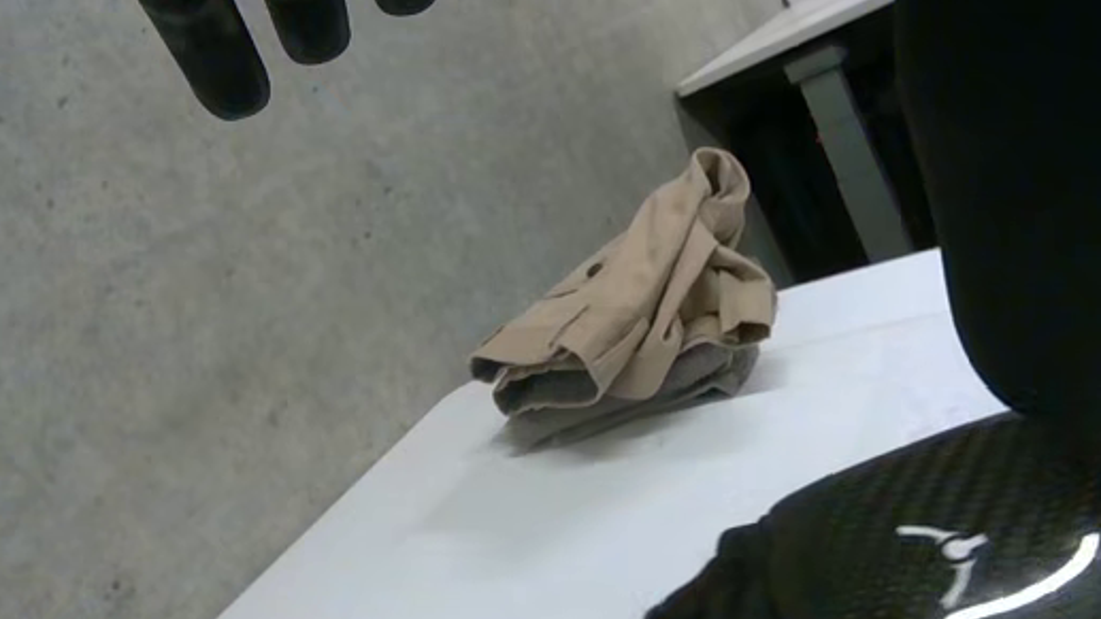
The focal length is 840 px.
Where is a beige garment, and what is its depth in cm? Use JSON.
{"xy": [703, 371], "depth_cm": 61.3}
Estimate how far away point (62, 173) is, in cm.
70.5
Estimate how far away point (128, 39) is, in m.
0.787
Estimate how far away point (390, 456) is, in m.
0.885
